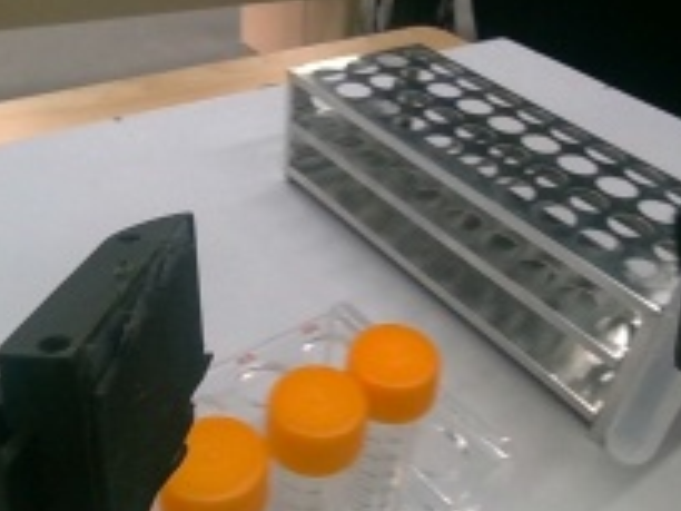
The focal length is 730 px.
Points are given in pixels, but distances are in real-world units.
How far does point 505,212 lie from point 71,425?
261 millimetres

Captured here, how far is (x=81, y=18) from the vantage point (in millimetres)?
1617

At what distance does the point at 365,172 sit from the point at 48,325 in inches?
12.49

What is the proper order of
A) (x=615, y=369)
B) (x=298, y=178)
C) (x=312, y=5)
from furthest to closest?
1. (x=312, y=5)
2. (x=298, y=178)
3. (x=615, y=369)

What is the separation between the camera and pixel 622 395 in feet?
0.911

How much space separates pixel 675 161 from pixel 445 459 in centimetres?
34.1

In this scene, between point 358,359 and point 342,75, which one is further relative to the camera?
point 342,75

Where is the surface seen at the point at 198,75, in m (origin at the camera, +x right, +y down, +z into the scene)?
(-0.120, -0.154, 0.623)

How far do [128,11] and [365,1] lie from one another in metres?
0.653

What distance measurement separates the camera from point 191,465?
0.428 ft

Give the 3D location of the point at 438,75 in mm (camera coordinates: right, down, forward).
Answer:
(57, -104, 418)

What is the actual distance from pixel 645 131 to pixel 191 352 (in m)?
0.542

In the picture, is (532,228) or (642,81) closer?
(532,228)

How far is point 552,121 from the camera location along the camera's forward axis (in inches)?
14.96

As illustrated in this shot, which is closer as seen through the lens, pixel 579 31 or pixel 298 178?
pixel 298 178

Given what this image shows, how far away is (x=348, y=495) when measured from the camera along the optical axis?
0.162 meters

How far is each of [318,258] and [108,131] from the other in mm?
185

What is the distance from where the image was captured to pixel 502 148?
352 millimetres

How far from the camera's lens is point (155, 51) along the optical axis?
2.372m

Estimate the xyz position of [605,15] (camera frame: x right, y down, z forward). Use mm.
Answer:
(493, -446, 1320)

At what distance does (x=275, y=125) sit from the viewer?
1.675ft

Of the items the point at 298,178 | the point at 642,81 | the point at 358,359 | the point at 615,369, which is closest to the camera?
the point at 358,359

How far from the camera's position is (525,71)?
641 millimetres
